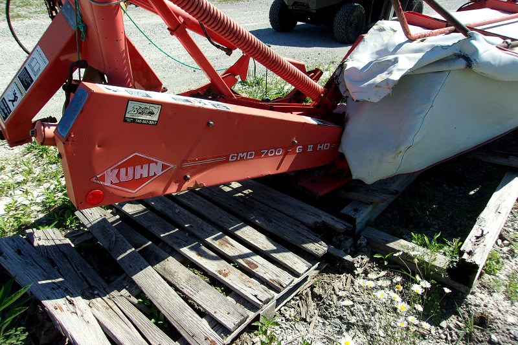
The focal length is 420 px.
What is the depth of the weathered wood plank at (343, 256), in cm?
278.7
